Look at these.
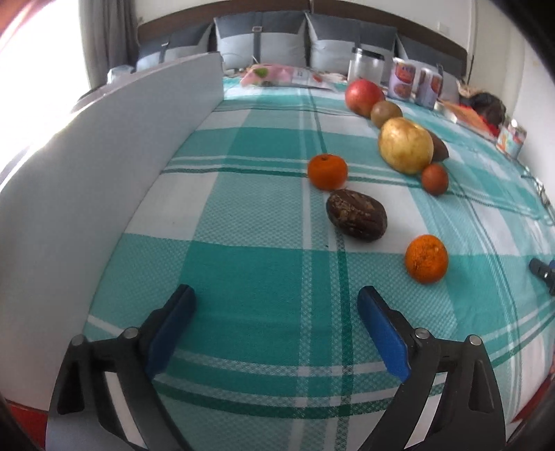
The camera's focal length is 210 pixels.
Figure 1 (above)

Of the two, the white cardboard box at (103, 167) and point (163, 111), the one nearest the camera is the white cardboard box at (103, 167).
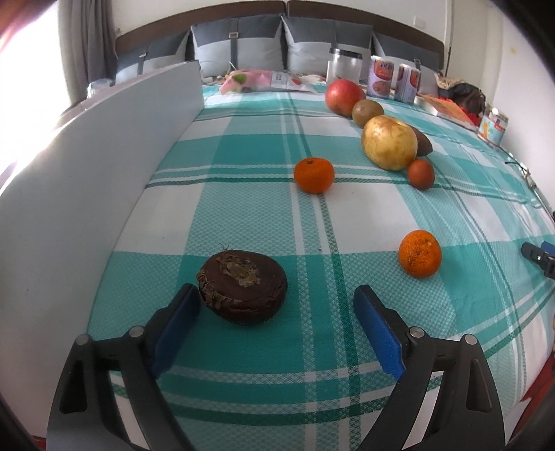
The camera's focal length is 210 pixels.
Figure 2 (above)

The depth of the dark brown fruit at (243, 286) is 9.7 cm.
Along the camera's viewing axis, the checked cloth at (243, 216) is 15.7 cm out.
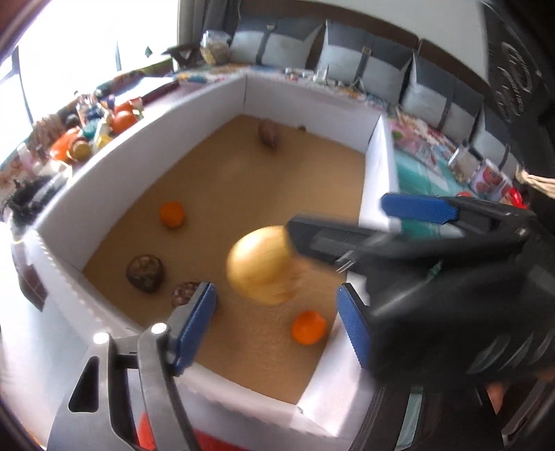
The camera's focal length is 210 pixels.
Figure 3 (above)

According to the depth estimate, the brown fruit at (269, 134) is 33.7 cm from the camera.
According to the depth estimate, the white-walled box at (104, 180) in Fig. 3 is 18.0 cm from the camera.
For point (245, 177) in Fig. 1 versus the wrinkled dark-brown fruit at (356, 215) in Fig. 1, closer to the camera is the wrinkled dark-brown fruit at (356, 215) in Fig. 1.
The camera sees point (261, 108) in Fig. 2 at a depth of 32.5 cm.
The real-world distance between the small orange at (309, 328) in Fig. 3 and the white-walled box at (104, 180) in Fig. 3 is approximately 26.3 cm.
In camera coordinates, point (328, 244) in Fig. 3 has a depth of 8.2 cm.
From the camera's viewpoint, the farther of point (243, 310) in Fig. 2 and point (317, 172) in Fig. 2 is point (317, 172) in Fig. 2.
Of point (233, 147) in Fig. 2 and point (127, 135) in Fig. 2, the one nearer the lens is point (127, 135) in Fig. 2.
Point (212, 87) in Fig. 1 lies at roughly 28.2 cm from the camera.
